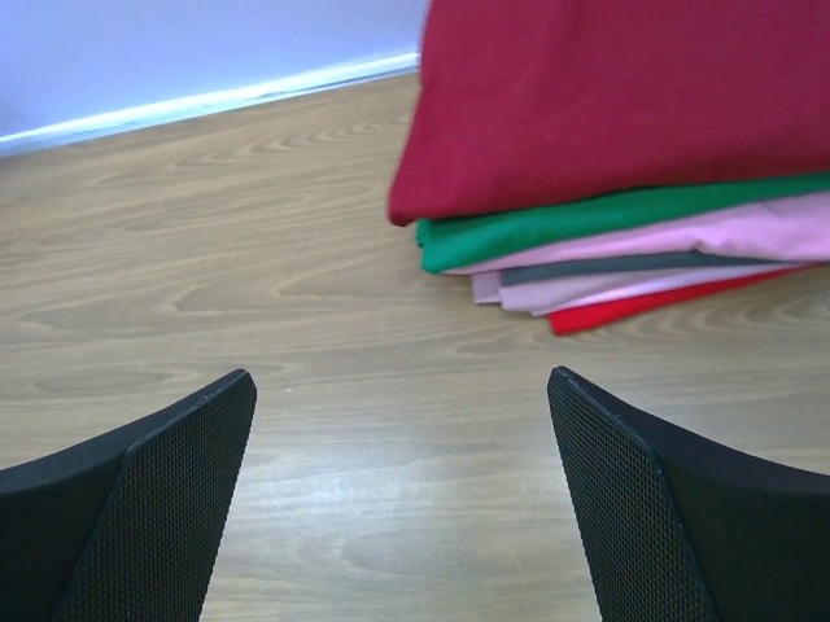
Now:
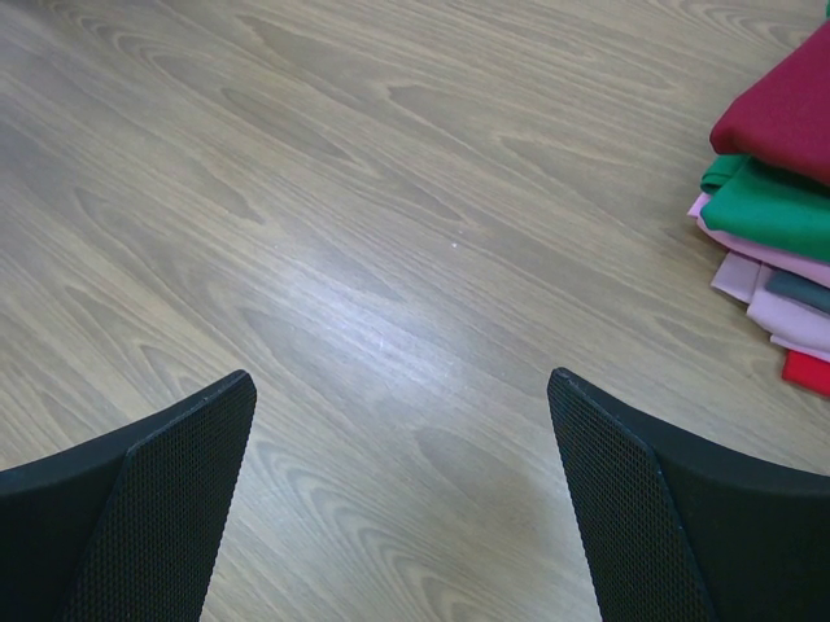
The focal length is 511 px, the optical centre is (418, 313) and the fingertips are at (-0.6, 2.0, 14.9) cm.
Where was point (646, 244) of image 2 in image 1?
[418, 302]
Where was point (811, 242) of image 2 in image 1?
[491, 249]
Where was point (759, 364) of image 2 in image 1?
[538, 335]
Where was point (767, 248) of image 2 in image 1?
[477, 264]
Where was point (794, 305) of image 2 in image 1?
[524, 286]
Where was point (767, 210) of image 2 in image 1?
[455, 244]
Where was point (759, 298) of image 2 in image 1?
[503, 294]
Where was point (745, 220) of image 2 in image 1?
[446, 258]
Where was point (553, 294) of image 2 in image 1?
[378, 379]
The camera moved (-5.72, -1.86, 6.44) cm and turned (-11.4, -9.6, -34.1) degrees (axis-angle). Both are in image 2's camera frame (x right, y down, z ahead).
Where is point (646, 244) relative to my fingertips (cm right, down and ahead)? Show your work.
In image 1: (418, 302)
Lens distortion: small
Corrected for the turn = (418, 302) rotated by (11.4, 9.6, 34.1) degrees = (537, 231)
Disparity in x = 537 - 646 = -109 px
Pixels from centre = 537 - 418 = 119 px
Depth = (focal length × move right - pixels from centre × move ahead) / disparity = (511 × (-5.72) - 119 × 6.44) / (-109) = (-2922.92 - 766.36) / (-109) = -3689.28 / (-109) = 33.8 cm
Right of the camera = (x - centre x) × depth / focal length = (646 - 418) × 33.8 / 511 = 15.1 cm
Down from the camera = (y - centre y) × depth / focal length = (244 - 313) × 33.8 / 511 = -4.6 cm
Offset = (right, down, depth) - fingertips = (15.1, -4.6, 33.8) - (-0.6, 2.0, 14.9) = (15.7, -6.6, 18.9) cm
If I closed now, would that point be between the fingertips? no
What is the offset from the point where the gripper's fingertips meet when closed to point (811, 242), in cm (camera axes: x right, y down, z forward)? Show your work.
In image 1: (491, 249)
Lens distortion: small
Corrected for the turn = (491, 249) rotated by (11.4, 9.6, 34.1) degrees = (638, 226)
Disparity in x = 638 - 811 = -173 px
Pixels from centre = 638 - 418 = 220 px
Depth = (focal length × move right - pixels from centre × move ahead) / disparity = (511 × (-5.72) - 220 × 6.44) / (-173) = (-2922.92 - 1416.8) / (-173) = -4339.72 / (-173) = 25.1 cm
Right of the camera ≈ 19.6 cm
Down from the camera ≈ -3.5 cm
Offset = (right, down, depth) - fingertips = (19.6, -3.5, 25.1) - (-0.6, 2.0, 14.9) = (20.2, -5.5, 10.2) cm
If I closed now, would that point be between the fingertips? no
